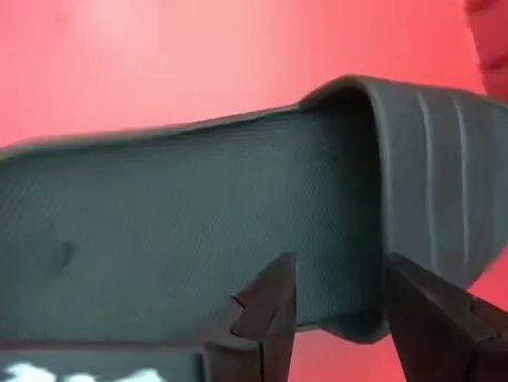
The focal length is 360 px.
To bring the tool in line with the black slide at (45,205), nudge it left.
